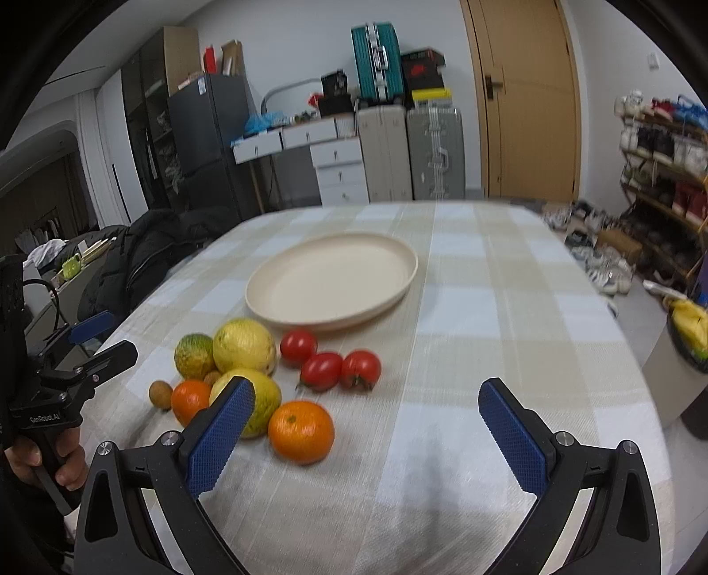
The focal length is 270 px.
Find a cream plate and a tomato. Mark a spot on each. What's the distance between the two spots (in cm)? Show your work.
Cream plate: at (330, 282), depth ≈ 34.2 cm
Tomato: at (359, 366), depth ≈ 19.7 cm
Offset across the image ≈ 8.5 cm
Depth offset = 34.2 − 19.7 = 14.5 cm
Total distance = √(offset across the image² + depth offset²) = √(8.5² + 14.5²) = 16.8 cm
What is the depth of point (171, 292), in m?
0.41
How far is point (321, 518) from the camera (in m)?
0.13
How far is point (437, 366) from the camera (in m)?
0.22
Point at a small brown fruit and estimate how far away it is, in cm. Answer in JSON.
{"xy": [160, 392], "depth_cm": 19.5}
